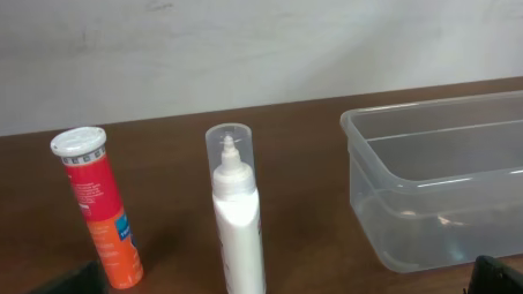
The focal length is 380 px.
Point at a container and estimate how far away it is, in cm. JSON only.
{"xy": [499, 174], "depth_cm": 26.8}
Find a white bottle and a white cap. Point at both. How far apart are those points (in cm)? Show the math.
White bottle: at (234, 185), depth ≈ 23.9 cm
White cap: at (77, 141), depth ≈ 25.0 cm
Gap in the image plane ≈ 11.1 cm
Depth gap = 25.0 - 23.9 = 1.1 cm
Distance = √(gap in the image plane² + depth gap²) = √(11.1² + 1.1²) = 11.2 cm
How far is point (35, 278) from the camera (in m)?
0.328
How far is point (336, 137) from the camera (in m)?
0.533
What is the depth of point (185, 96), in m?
0.607
